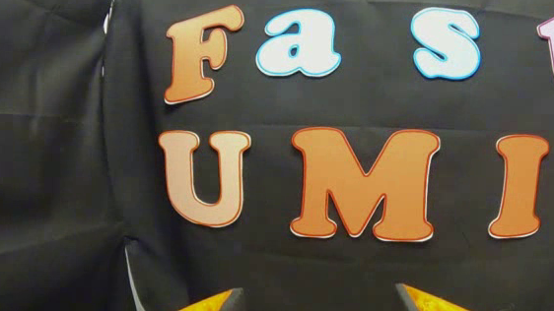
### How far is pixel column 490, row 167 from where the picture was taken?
~665 millimetres

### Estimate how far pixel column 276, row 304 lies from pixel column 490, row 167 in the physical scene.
~745 millimetres

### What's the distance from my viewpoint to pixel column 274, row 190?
~833 millimetres

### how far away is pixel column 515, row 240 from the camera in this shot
~634 millimetres

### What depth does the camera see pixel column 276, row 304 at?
~843 millimetres

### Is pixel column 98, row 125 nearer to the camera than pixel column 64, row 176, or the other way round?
pixel column 64, row 176

